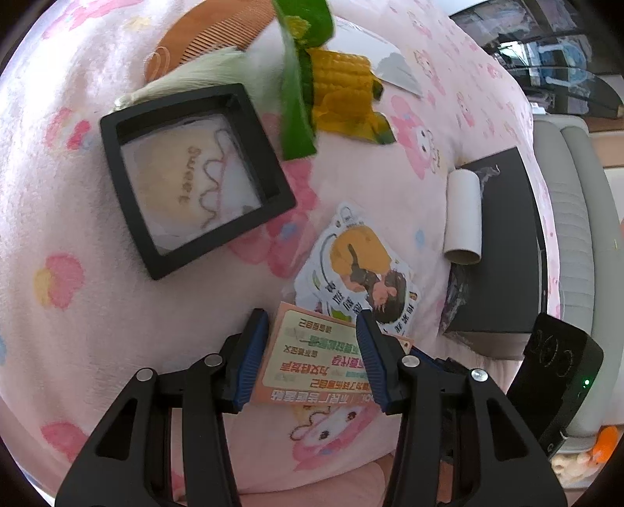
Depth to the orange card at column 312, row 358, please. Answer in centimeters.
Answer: 12.1 centimeters
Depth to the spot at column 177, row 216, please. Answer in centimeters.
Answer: 9.0 centimeters
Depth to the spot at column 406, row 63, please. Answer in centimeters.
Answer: 21.0 centimeters
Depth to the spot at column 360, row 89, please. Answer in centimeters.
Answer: 12.2 centimeters
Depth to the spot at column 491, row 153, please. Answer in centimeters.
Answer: 38.6 centimeters
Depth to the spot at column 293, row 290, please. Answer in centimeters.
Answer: 12.0 centimeters
